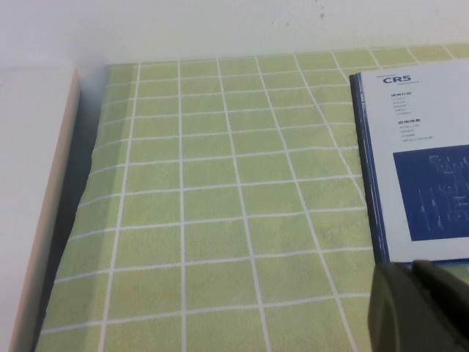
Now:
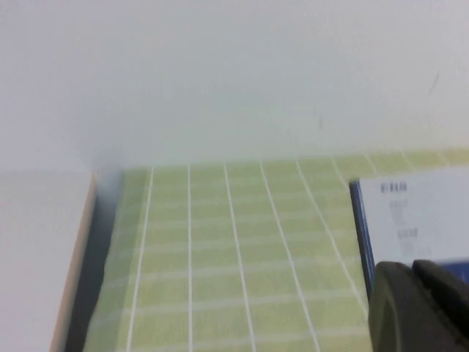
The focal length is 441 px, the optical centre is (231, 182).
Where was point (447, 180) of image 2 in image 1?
[453, 70]
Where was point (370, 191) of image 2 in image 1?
[371, 82]
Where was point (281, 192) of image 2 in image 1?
[276, 86]
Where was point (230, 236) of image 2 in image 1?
[223, 128]
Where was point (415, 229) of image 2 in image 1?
[417, 117]
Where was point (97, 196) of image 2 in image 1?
[81, 90]
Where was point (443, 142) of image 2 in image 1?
[450, 35]
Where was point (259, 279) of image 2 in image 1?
[253, 167]
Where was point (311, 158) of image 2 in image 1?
[309, 53]
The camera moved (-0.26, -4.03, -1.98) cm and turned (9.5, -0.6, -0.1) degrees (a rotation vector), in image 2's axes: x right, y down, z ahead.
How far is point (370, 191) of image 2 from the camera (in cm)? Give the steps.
In image 1: (371, 82)
Lens distortion: small
Corrected for the turn = (371, 82) rotated by (-9.5, 0.6, 0.1) degrees = (373, 157)
Disparity in y = 157 - 191 = -34 px
Pixels from centre = 157 - 182 = -25 px
Depth = (focal length · move down - pixels from centre · move ahead) / disparity = (441 · (-4.03) - (-25) · (-1.98)) / (-34) = (-1777.23 - 49.5) / (-34) = -1826.73 / (-34) = 53.7 cm
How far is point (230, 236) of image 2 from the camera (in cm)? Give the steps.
In image 1: (223, 128)
Lens distortion: small
Corrected for the turn = (223, 128) rotated by (-9.5, 0.6, 0.1) degrees = (228, 201)
Disparity in y = 201 - 236 = -35 px
Pixels from centre = 201 - 182 = 19 px
Depth = (focal length · move down - pixels from centre · move ahead) / disparity = (441 · (-4.03) - 19 · (-1.98)) / (-35) = (-1777.23 - (-37.62)) / (-35) = -1739.61 / (-35) = 49.7 cm
